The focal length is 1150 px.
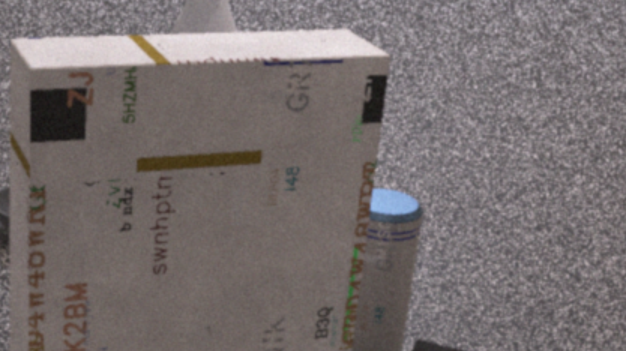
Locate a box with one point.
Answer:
(183,263)

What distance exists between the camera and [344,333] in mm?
687

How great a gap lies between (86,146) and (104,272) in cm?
7.3

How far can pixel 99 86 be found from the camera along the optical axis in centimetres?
56.4

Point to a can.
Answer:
(385, 285)

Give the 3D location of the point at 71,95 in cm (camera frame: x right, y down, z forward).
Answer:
(-11.9, -4.0, 56.0)

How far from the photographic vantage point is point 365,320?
82.0 cm

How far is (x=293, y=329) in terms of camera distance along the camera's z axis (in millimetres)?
670

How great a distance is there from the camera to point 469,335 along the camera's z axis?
36.50 inches

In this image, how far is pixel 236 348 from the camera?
0.66 meters

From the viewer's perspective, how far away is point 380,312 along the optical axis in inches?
32.19

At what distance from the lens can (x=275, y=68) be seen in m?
0.60

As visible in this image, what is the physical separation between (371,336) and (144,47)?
31.8 cm

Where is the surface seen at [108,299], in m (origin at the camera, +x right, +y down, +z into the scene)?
(-0.109, 0.067, 0.611)
